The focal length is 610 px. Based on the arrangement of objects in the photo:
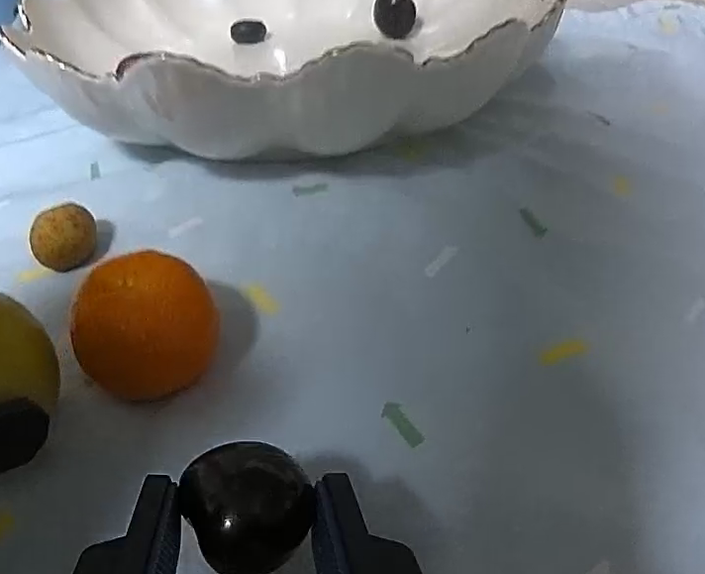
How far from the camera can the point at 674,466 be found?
0.153m

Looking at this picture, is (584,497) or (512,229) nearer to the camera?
(584,497)

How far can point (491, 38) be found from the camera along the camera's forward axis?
0.664 feet

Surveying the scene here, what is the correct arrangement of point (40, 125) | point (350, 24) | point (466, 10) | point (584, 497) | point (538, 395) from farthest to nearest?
point (350, 24)
point (466, 10)
point (40, 125)
point (538, 395)
point (584, 497)

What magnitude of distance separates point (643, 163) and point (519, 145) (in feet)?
0.208

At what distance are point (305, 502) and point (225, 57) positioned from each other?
0.296 m

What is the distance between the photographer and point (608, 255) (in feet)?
0.714

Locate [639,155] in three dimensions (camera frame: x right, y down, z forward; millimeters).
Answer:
(143, -65, 274)

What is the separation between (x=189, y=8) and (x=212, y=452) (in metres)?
0.347

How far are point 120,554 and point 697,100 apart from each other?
38.2 centimetres

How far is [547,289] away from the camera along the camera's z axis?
0.668 ft

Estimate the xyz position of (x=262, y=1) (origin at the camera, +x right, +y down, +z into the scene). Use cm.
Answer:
(-5.4, -19.6, 38.4)

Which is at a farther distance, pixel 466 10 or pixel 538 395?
pixel 466 10

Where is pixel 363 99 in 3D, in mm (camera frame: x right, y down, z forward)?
(5, -65, 205)

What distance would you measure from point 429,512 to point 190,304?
84 millimetres

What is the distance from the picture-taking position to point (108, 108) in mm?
217

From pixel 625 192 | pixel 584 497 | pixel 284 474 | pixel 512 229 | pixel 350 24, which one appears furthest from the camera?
pixel 350 24

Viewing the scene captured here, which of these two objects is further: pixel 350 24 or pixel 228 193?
pixel 350 24

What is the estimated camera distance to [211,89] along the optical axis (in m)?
0.194

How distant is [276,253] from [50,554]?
12.7 cm

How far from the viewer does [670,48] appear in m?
0.356

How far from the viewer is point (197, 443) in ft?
0.524

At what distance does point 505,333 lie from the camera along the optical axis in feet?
0.621
